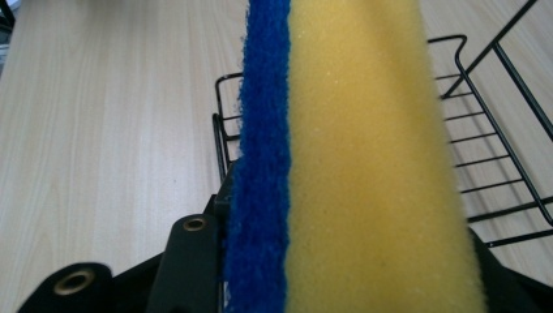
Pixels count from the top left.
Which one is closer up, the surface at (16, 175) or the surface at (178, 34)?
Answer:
the surface at (16, 175)
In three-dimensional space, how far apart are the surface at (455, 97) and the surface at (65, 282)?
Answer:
29.2 centimeters
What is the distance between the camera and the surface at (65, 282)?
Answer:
Depth: 5.9 centimeters.
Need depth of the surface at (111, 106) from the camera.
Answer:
I'd estimate 26.4 centimeters.
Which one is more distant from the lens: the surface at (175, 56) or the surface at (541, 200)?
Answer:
The surface at (175, 56) is more distant.
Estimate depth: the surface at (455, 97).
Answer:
That's 25.1 centimeters.
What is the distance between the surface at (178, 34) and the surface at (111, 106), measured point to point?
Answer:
Close to 10.2 centimeters.
